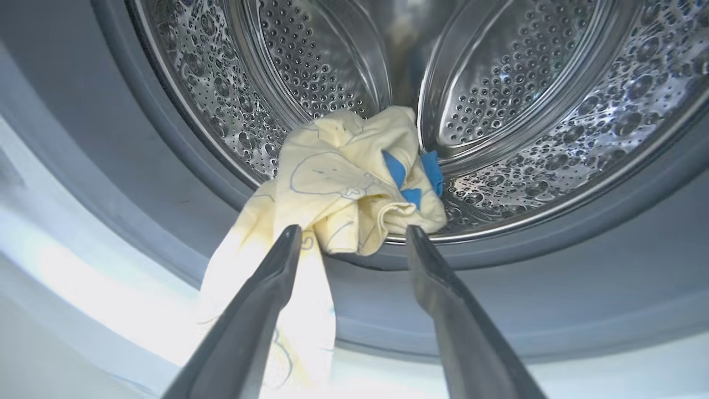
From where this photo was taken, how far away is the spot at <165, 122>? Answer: 17 centimetres
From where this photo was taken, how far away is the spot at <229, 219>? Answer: 18 centimetres
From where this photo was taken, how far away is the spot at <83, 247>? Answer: 15 centimetres
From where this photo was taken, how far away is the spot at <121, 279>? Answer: 17 centimetres
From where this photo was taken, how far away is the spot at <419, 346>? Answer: 15 centimetres
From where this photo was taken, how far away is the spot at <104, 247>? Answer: 15 centimetres
